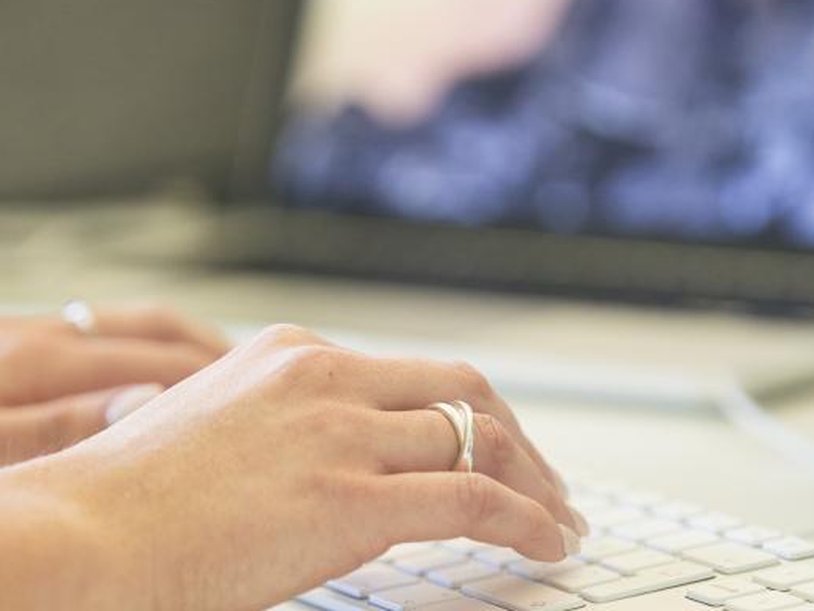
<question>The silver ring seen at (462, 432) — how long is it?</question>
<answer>0.021 m</answer>
